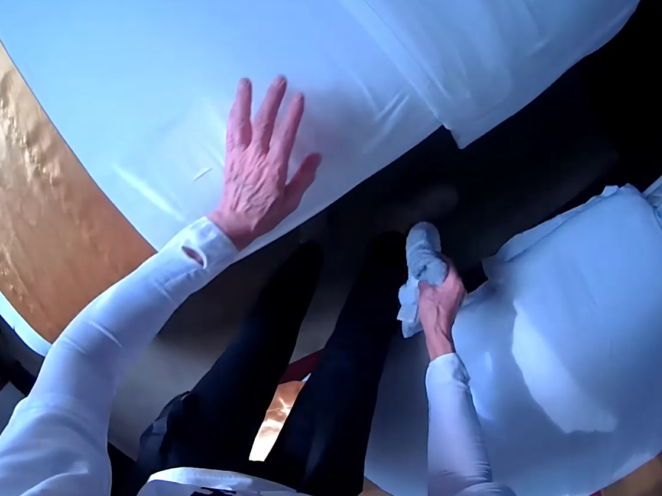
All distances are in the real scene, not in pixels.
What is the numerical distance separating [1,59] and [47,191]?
0.243 m

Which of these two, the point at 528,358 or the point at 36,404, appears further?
the point at 528,358

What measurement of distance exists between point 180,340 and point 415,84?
111.6 centimetres

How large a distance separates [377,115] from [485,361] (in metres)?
0.527

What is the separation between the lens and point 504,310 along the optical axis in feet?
2.231

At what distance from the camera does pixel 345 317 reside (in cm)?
73.1

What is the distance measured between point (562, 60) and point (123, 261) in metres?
0.693

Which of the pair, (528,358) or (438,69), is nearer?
(438,69)

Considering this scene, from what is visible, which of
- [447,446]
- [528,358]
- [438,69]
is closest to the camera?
[438,69]

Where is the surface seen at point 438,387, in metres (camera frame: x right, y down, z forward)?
(0.144, 0.185, 0.442)

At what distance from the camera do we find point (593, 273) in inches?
22.46

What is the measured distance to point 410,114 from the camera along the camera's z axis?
39.3 centimetres

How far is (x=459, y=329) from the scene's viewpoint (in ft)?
2.397

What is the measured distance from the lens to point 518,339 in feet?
2.064

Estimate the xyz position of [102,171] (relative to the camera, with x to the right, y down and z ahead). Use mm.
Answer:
(-309, -98, 417)

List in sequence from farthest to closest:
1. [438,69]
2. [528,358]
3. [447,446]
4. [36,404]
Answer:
1. [528,358]
2. [447,446]
3. [438,69]
4. [36,404]

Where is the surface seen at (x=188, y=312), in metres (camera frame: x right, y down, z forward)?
(-0.458, 0.219, 1.115)

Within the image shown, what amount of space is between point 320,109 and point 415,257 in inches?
10.60

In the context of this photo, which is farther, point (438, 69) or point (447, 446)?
point (447, 446)

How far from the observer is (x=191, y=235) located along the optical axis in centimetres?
33.7

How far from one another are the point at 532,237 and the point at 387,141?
47.8 centimetres

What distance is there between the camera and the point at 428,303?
0.512 metres

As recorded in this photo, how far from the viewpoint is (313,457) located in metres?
0.452
